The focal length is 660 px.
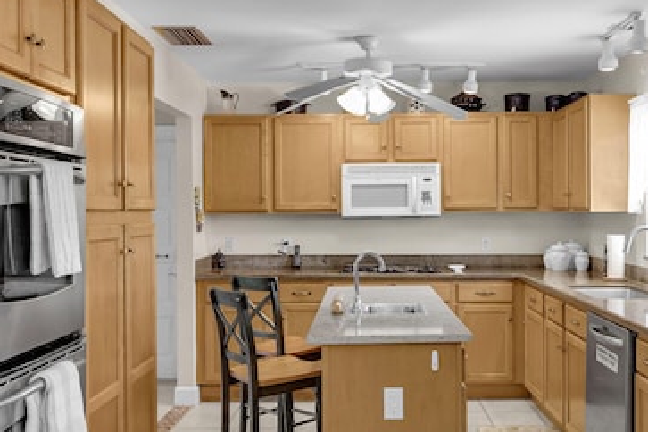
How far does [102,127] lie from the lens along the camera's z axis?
8.16ft

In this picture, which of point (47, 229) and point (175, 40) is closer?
point (47, 229)

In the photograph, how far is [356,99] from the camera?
3.88 metres

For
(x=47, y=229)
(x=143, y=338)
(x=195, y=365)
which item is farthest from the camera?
(x=195, y=365)

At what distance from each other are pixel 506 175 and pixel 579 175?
73 cm

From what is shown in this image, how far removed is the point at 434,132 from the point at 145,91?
2927 mm

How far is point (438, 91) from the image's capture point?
567cm

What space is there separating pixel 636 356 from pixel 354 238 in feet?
10.5

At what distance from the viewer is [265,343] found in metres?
4.12

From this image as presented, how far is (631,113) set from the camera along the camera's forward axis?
4.52 metres

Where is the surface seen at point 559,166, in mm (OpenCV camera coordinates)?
(1854, -386, 5096)

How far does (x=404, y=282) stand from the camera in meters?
5.08

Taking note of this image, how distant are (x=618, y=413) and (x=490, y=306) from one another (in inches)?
80.5

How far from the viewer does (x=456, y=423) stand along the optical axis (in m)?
2.60

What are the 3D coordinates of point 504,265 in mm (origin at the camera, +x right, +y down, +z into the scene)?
(1571, 426, 5667)

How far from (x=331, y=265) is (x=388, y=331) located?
10.1ft

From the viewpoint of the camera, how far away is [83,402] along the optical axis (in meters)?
2.11

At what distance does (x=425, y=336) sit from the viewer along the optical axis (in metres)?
2.58

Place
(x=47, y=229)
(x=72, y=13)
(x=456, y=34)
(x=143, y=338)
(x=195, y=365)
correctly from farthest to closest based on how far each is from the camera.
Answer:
1. (x=195, y=365)
2. (x=456, y=34)
3. (x=143, y=338)
4. (x=72, y=13)
5. (x=47, y=229)

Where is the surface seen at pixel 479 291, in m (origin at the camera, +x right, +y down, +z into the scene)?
(1.19, 0.58, 5.00)

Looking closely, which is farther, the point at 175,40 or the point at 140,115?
the point at 175,40

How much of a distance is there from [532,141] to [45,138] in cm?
420

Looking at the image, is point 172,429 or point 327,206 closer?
point 172,429
